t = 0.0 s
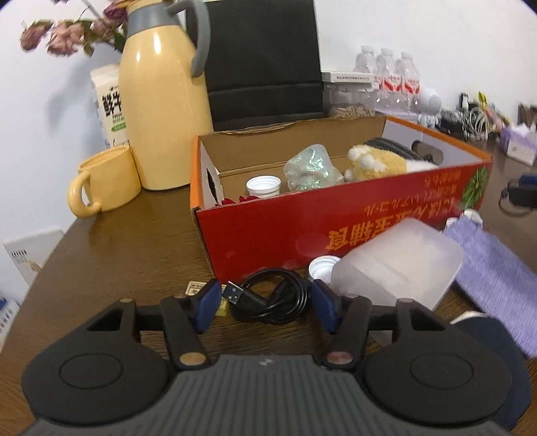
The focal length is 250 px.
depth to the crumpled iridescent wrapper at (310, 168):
26.1cm
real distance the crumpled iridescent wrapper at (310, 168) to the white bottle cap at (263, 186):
6.1cm
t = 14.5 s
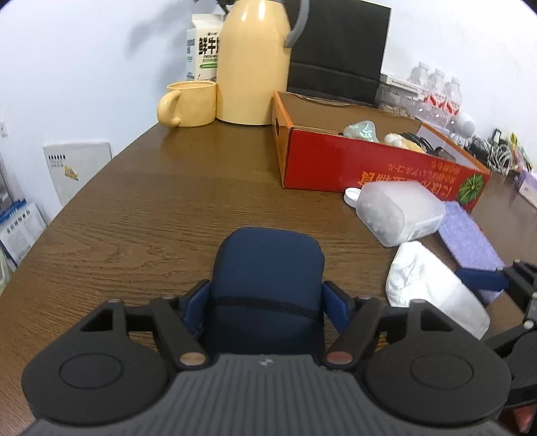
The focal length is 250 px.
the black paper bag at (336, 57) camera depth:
46.9cm
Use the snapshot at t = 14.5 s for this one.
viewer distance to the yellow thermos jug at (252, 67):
37.5cm
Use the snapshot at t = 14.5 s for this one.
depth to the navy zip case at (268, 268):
13.0cm
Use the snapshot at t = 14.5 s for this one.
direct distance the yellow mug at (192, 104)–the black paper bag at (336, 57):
34.6cm
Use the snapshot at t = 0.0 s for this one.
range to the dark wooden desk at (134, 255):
23.4cm
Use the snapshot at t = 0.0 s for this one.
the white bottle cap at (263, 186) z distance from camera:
29.1cm
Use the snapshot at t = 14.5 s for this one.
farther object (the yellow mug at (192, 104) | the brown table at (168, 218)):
the yellow mug
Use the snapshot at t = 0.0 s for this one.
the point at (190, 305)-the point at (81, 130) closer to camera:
the point at (190, 305)
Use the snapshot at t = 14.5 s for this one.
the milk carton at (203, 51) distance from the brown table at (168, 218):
41.0cm
